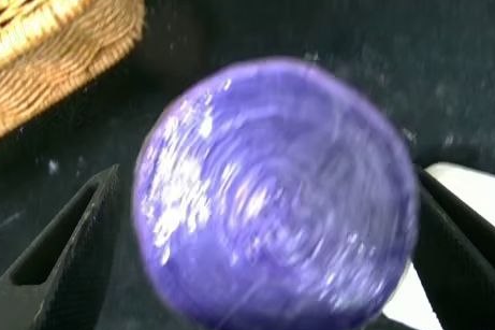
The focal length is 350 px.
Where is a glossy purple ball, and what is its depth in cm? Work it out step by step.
Pixel: (276, 201)
Opposite edges: (148, 139), (403, 270)
Span in the image = √((403 - 148)² + (270 - 139)²) = 287 px
True span ≈ 6.0 cm
Distance = focal length · true span / span in the image = 350 · 6.0 / 287 = 7.3 cm
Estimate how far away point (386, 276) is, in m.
0.073
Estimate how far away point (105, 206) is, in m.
0.100
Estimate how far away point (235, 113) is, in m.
0.068
